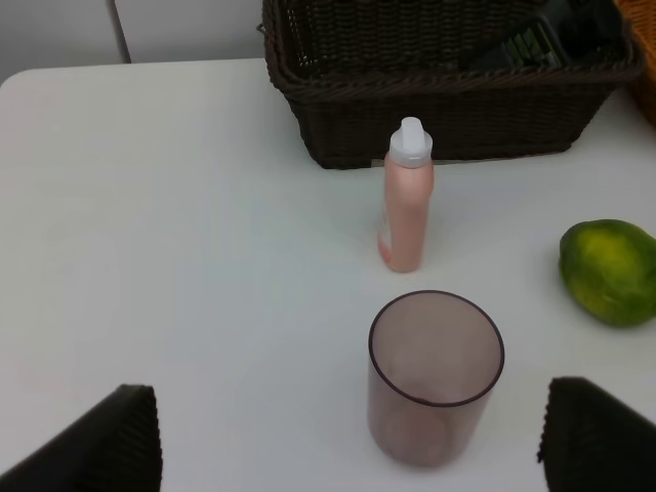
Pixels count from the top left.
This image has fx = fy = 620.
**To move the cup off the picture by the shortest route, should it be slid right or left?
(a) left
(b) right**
b

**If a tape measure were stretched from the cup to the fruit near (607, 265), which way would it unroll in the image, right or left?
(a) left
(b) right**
b

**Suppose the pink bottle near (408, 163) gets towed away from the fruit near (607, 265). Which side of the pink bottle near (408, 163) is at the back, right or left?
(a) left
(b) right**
b

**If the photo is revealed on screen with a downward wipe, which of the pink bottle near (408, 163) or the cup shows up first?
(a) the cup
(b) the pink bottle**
b

